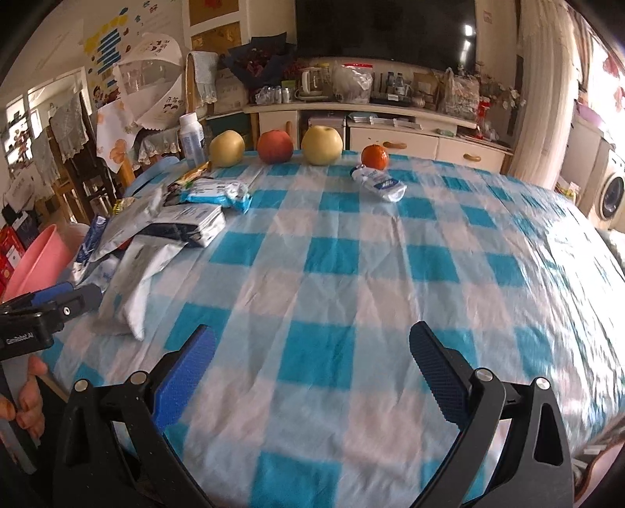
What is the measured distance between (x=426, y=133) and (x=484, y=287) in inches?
53.54

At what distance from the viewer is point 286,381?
0.163m

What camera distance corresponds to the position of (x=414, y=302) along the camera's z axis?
210 mm

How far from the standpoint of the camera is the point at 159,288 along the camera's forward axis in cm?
23.0

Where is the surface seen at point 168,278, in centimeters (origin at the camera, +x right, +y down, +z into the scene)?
(-16.8, 2.3, 24.1)

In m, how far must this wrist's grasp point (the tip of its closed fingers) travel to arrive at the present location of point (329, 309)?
0.082

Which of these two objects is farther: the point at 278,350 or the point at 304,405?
the point at 278,350

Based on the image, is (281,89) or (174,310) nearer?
(174,310)

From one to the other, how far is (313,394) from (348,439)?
0.142ft

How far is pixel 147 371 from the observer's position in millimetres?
159

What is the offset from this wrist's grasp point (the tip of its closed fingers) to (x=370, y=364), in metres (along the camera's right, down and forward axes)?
(0.042, 0.045, 0.041)

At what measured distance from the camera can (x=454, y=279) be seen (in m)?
0.226

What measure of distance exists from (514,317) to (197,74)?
1652mm

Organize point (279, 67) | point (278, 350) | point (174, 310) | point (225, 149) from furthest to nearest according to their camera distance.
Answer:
point (279, 67) > point (225, 149) > point (174, 310) > point (278, 350)

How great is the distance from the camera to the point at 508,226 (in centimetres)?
29.4

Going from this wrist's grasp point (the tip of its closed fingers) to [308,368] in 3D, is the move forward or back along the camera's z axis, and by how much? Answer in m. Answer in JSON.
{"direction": "forward", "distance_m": 0.041}

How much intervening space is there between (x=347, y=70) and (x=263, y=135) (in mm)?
1034

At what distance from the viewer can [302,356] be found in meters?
0.179

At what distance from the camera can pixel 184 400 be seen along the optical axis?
0.070 meters

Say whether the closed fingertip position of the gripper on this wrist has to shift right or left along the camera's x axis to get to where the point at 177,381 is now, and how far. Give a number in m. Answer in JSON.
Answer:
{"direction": "left", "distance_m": 0.051}

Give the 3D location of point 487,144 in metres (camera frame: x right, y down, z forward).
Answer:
(1.140, -0.752, 1.149)

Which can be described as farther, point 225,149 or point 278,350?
point 225,149

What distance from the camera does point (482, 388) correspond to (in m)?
0.056

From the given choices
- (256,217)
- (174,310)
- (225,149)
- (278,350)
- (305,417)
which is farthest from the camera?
(225,149)

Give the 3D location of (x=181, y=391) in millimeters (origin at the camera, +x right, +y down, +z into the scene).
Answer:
(-50, 49, 69)

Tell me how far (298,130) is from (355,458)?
151.8 cm

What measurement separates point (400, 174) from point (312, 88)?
3.792 feet
